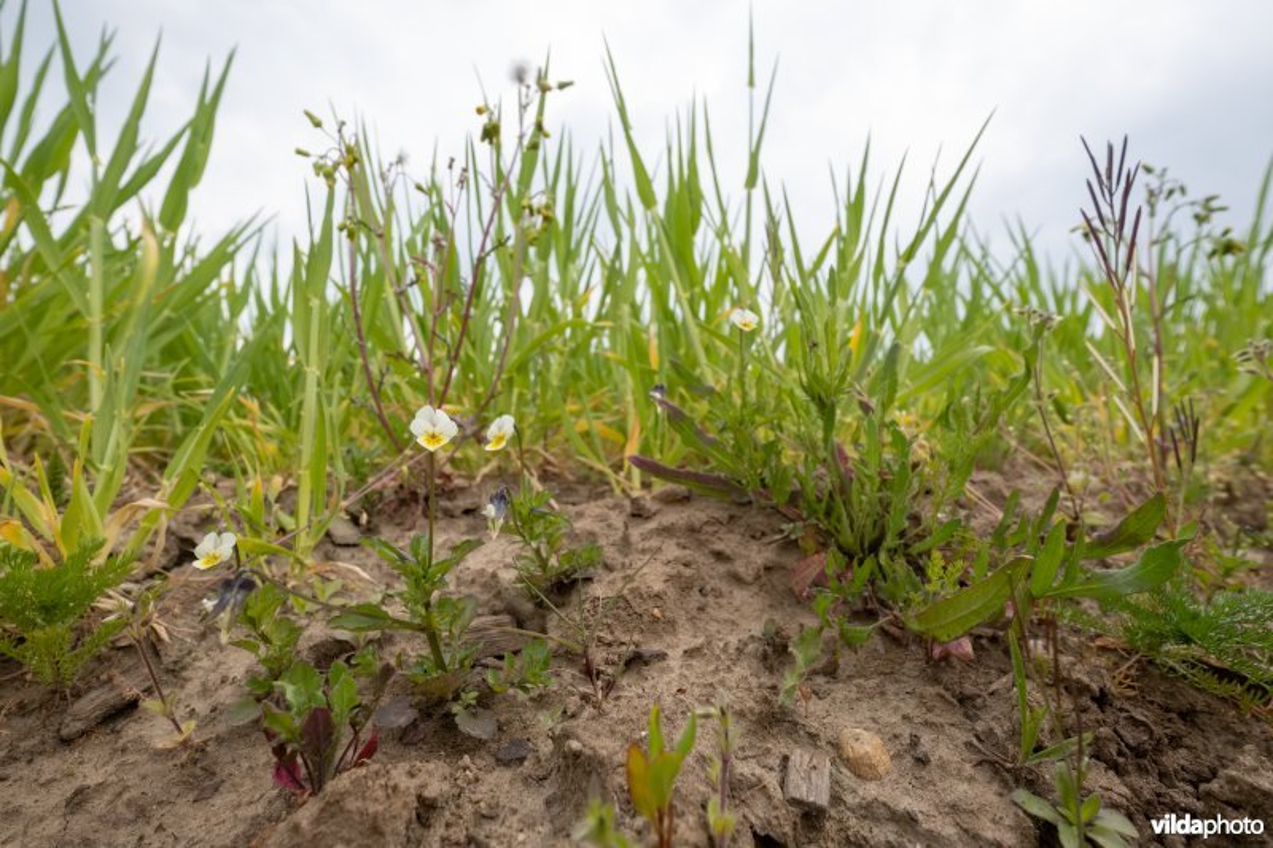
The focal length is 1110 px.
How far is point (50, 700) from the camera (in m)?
0.38
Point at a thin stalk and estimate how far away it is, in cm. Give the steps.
Pixel: (365, 346)
Endpoints: (347, 241), (393, 449)
Size in the image = sqrt((393 - 347)^2 + (449 - 241)^2) = 213 px
Real size: about 8.5 cm
Distance = focal length * real size / size in the image = 1110 * 8.5 / 213 = 44.3 cm
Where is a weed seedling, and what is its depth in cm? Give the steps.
Pixel: (323, 721)
Endpoints: (279, 783), (373, 651)
Size in the image = sqrt((373 - 279)^2 + (783 - 651)^2) = 162 px
Real size: about 4.6 cm
Distance = focal length * real size / size in the image = 1110 * 4.6 / 162 = 31.5 cm
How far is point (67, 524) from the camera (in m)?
0.40
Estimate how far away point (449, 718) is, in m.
0.35
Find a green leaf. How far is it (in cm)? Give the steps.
Pixel: (1127, 576)
Endpoints: (1043, 595), (1183, 557)
Size in the image = sqrt((1183 - 1043)^2 + (595 - 557)^2) = 145 px
Real size: about 4.3 cm
Distance = focal length * real size / size in the image = 1110 * 4.3 / 145 = 32.9 cm
